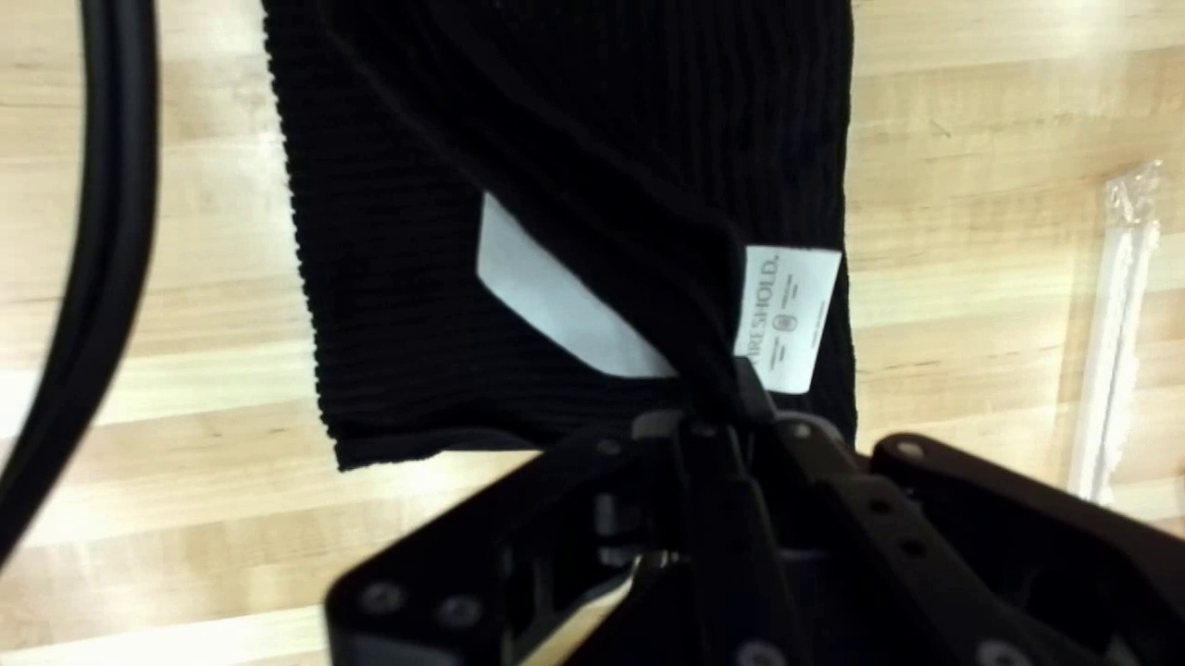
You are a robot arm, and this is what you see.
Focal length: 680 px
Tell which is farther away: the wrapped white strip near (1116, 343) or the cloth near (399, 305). The wrapped white strip
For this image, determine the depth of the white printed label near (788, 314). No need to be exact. 171 mm
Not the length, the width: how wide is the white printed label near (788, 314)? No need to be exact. 21 mm
